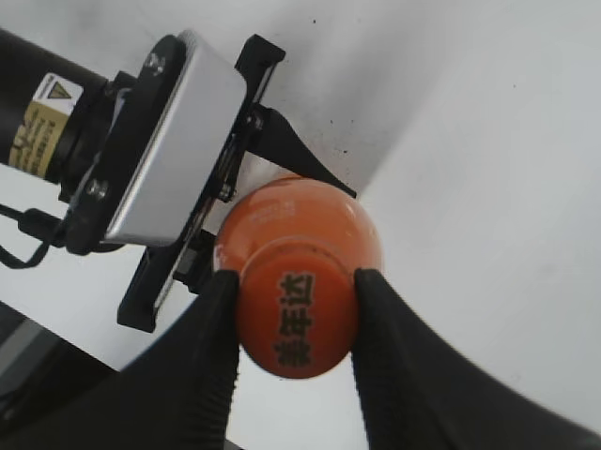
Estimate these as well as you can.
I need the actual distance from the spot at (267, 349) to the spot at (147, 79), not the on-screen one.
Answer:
4.5in
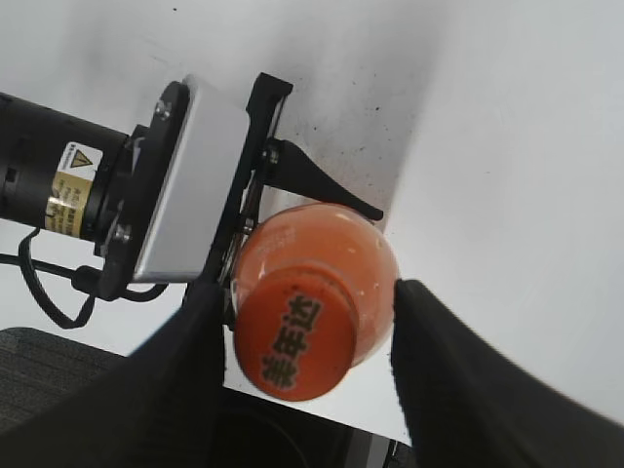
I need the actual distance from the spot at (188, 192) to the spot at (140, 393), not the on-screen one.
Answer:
4.9in
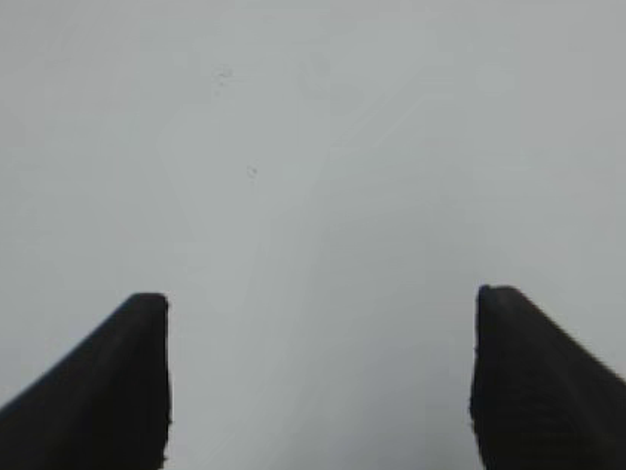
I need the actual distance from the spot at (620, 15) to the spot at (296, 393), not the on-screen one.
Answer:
14.2in
